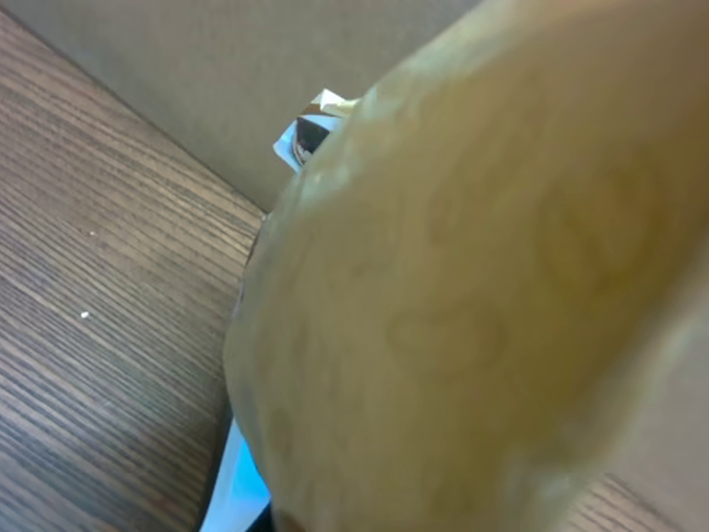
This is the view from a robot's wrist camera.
What's the z-distance of the spot at pixel [92, 368] from the camera? Roughly is fine. Answer in a sentence.
Answer:
It's 9 inches away.
Work out how far the spot at pixel [273, 37] is from the spot at pixel [2, 243]. Roughly is fine. Answer in a sentence.
Answer:
My estimate is 6 inches.
Please tell me the depth of the spot at pixel [160, 334] as seen from the camera. Roughly is fine. Answer in a sentence.
Answer:
It's about 9 inches away.
